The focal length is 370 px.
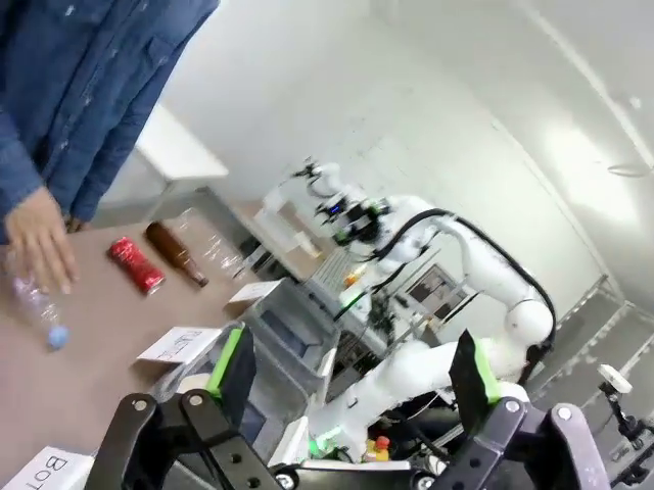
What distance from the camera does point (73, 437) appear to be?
0.419 metres

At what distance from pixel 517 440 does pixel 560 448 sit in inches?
0.50

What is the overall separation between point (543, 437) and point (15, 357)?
26.38 inches

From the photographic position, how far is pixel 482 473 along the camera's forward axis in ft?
0.219

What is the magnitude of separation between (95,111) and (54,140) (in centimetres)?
9.7

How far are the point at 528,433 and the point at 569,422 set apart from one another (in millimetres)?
12

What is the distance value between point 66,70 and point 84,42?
0.059 metres

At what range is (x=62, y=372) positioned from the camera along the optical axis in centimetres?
51.2

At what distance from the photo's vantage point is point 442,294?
8.375 feet

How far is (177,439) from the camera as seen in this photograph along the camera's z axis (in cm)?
8.6

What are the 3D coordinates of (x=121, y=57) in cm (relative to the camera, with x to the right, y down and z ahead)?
(-35.0, -34.7, 52.9)

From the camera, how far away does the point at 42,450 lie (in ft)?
1.148

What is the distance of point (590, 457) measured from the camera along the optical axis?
2.40 inches

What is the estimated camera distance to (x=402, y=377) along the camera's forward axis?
34.68 inches

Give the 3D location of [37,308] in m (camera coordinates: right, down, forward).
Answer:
(-0.549, 0.109, 0.572)

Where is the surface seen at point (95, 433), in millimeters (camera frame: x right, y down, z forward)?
(-354, 286, 465)

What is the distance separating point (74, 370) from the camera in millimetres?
538

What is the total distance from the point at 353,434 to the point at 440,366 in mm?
305
